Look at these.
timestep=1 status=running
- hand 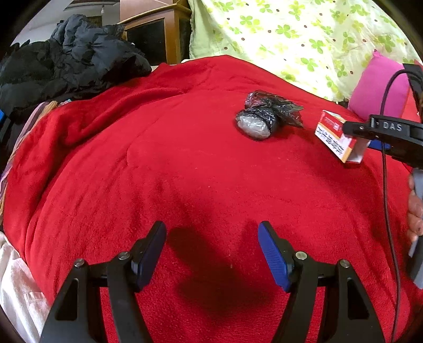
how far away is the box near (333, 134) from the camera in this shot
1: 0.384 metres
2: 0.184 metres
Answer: 2
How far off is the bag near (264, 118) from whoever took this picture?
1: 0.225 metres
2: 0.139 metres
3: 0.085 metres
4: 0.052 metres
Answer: 1
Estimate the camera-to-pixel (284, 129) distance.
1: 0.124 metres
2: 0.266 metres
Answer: 2
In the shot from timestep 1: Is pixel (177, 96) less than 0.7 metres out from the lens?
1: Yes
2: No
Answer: 1
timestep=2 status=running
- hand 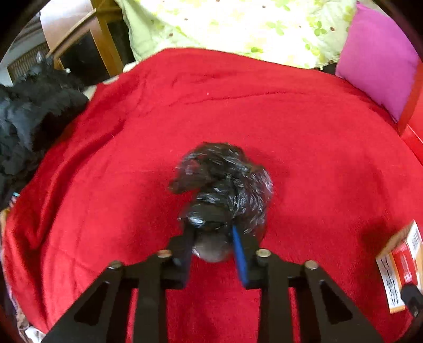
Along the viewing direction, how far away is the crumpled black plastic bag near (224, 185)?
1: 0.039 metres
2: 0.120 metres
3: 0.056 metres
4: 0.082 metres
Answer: 2
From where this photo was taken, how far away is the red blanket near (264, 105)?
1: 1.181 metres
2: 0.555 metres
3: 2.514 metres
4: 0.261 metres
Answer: 4
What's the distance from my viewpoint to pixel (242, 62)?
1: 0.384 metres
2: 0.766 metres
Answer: 1
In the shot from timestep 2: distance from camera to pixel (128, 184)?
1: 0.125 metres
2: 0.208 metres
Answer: 2
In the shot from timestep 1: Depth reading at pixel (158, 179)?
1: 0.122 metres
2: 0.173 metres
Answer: 2
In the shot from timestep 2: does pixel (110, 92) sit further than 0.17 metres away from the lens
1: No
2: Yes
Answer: 2
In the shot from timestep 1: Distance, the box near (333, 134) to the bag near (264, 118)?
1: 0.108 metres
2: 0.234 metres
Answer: 1
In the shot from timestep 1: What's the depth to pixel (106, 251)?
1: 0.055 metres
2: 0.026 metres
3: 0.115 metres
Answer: 3
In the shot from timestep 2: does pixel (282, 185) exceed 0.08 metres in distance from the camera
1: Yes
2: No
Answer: 1
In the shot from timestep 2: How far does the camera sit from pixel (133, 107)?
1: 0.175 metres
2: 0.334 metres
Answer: 2
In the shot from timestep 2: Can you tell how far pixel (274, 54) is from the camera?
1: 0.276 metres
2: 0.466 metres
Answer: 2
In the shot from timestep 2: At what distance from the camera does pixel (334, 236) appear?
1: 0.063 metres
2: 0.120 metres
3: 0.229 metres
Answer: 2
